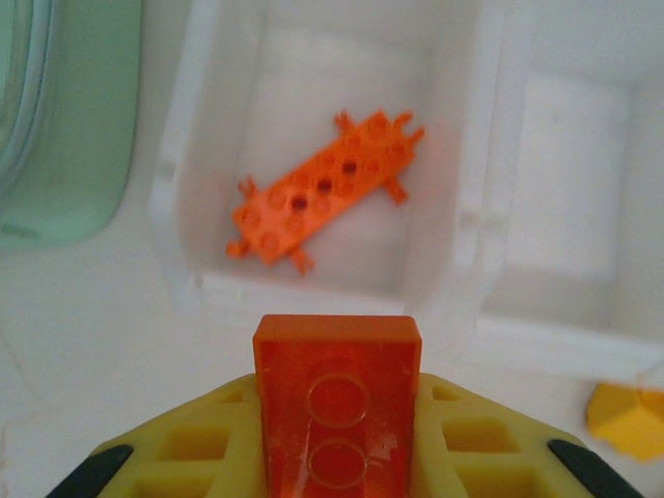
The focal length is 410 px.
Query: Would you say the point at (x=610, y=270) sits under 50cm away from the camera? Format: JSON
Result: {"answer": true}
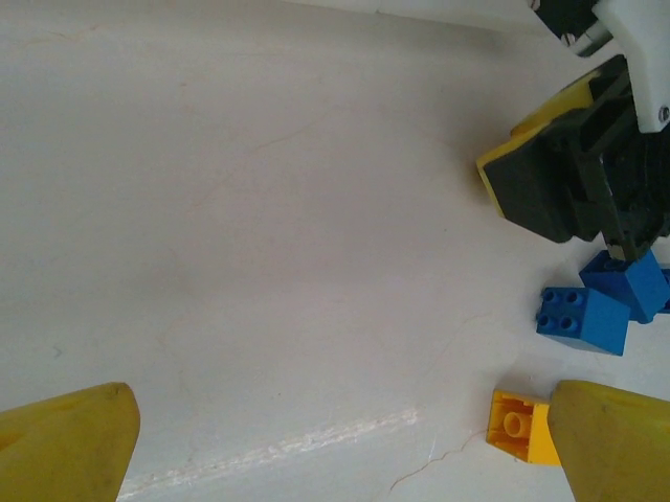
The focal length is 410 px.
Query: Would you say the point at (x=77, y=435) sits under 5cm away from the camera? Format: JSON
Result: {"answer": false}
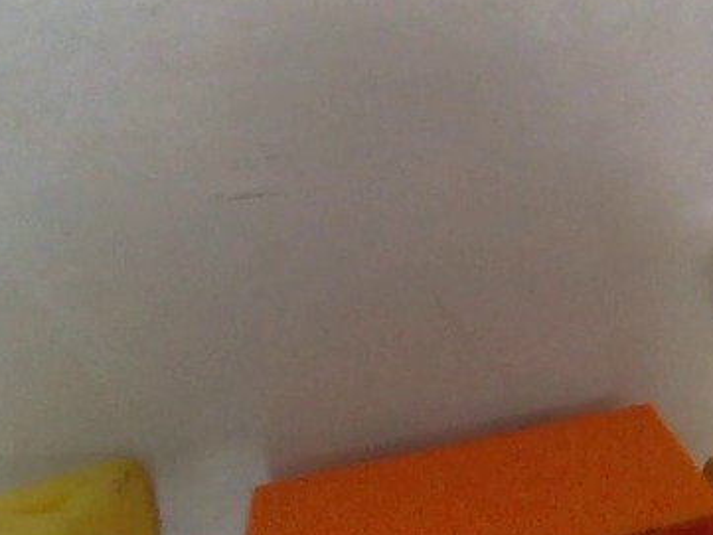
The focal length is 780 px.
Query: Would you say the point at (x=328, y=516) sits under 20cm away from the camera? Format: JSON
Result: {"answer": true}
